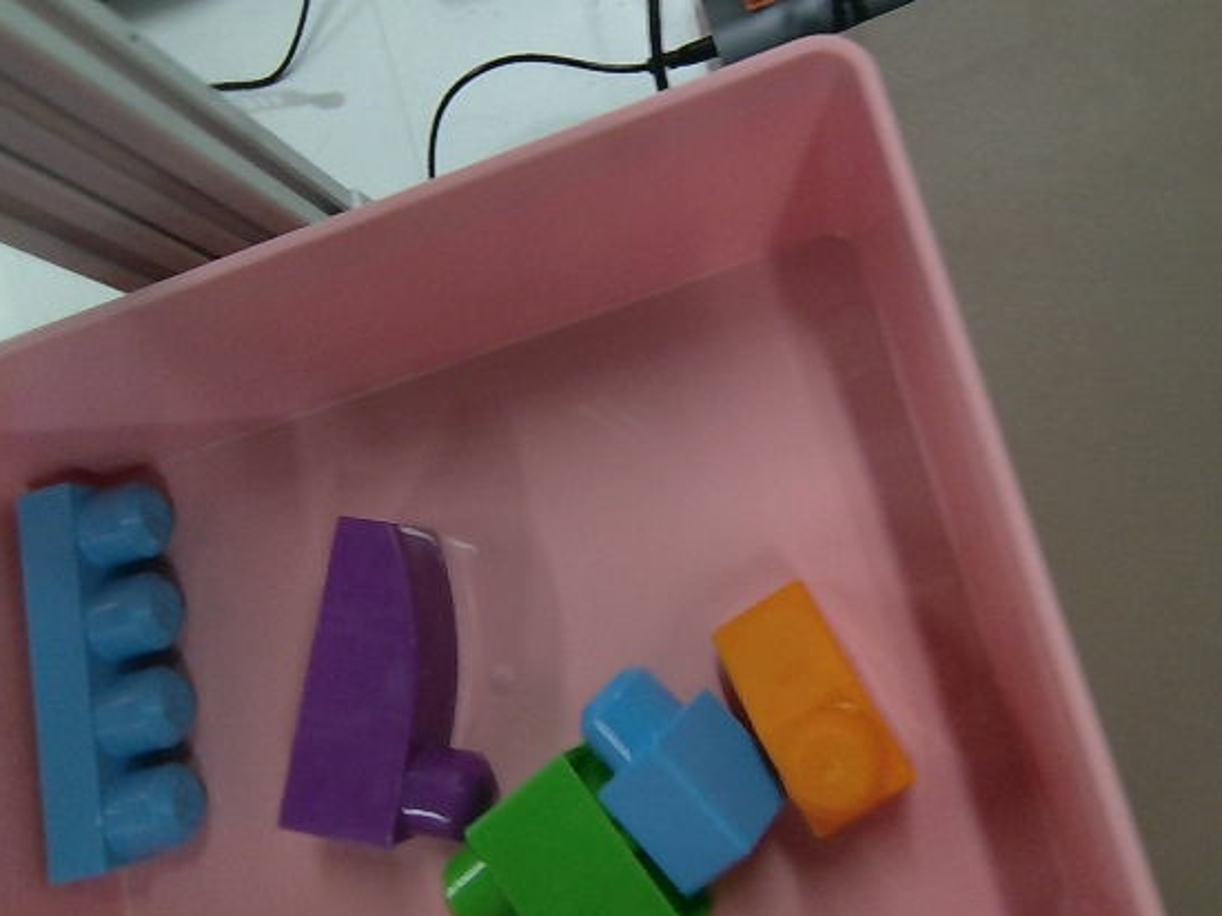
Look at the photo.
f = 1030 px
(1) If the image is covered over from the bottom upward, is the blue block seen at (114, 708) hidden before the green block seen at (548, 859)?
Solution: no
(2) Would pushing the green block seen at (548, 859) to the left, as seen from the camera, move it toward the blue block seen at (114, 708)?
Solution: yes
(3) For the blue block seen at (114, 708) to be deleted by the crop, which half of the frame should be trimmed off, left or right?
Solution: left
